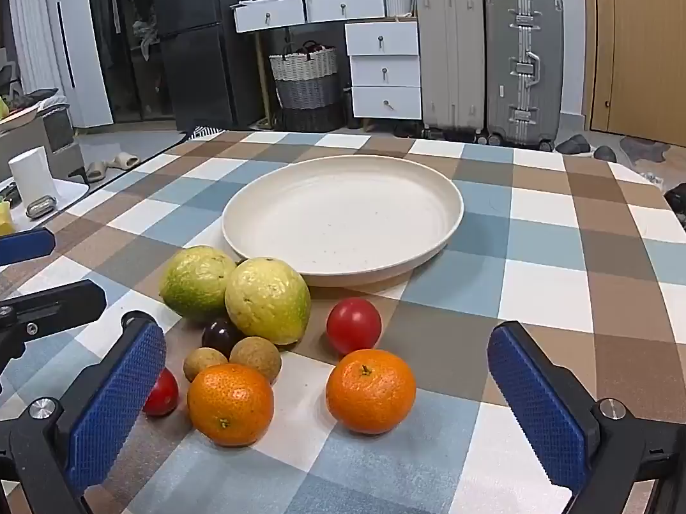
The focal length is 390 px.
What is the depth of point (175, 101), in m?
2.29
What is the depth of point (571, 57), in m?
1.69
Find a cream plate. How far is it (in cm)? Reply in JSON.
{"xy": [349, 220], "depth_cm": 33.6}
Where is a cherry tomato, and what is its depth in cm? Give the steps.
Location: (352, 324)
Edge pixels: (326, 332), (380, 316)
Size in pixels = √((380 − 326)² + (332 − 316)²) = 56 px
Physical size ≈ 3.0 cm
Distance from the camera = focal length × physical size / size in pixels = 390 × 3.0 / 56 = 20.9 cm
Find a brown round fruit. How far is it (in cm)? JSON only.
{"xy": [253, 353], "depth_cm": 18.4}
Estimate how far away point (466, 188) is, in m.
0.38
